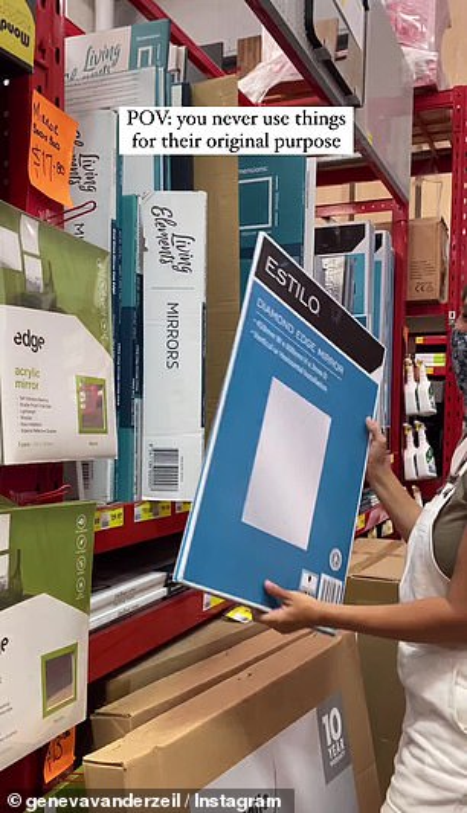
Please tell me the depth of the orange promotional tag seen at (x=51, y=150) as seen from the camera. Give it in metres. Number only. -> 1.93
The blue and white packaging seen at (x=286, y=444) or the cardboard box seen at (x=220, y=244), farther from camera? -> cardboard box
Compare the surface at (x=183, y=255) with the surface at (x=84, y=449): which one is closer to the camera? -> surface at (x=84, y=449)
distance from camera to the surface at (x=214, y=357) in metres? Number only. -> 2.41
